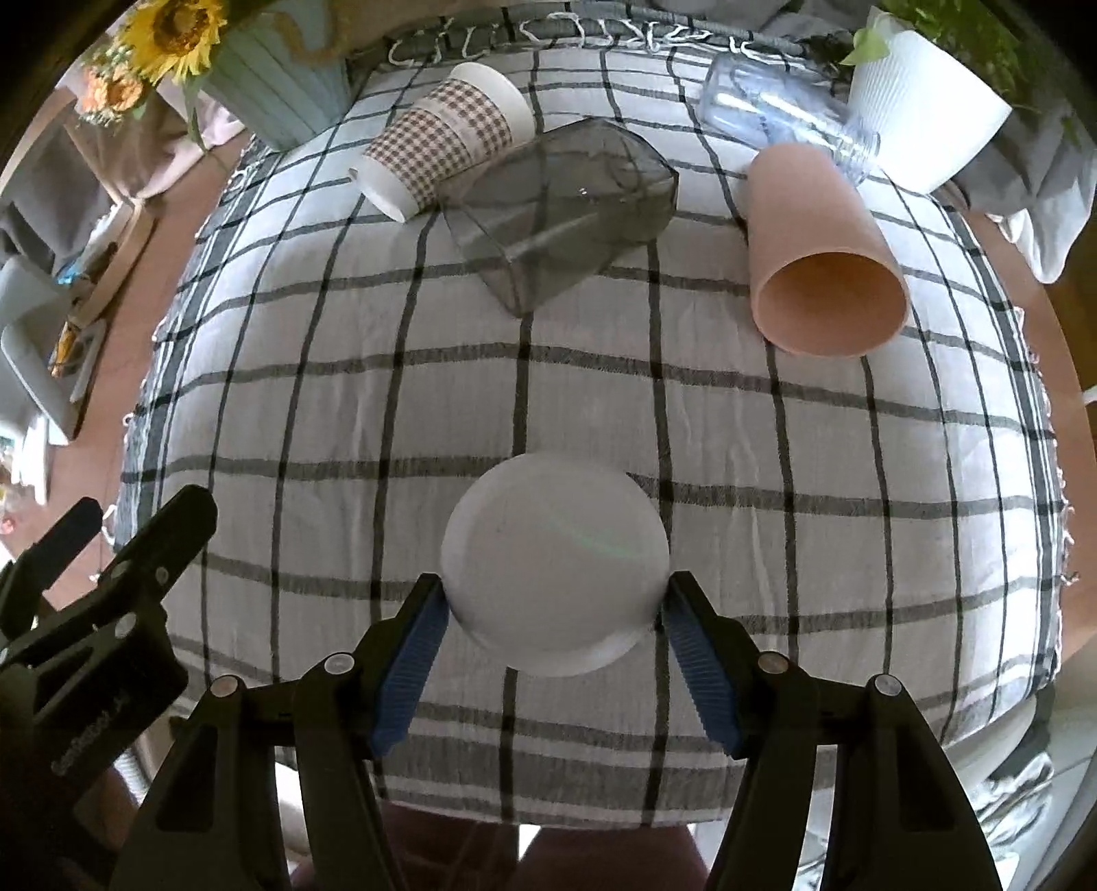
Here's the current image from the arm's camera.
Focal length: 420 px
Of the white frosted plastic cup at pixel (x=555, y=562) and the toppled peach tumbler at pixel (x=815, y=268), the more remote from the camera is the toppled peach tumbler.
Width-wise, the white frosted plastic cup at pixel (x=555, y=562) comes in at 5.8 centimeters.
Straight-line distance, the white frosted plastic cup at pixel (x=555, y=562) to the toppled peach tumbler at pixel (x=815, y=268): 20.4 centimeters.
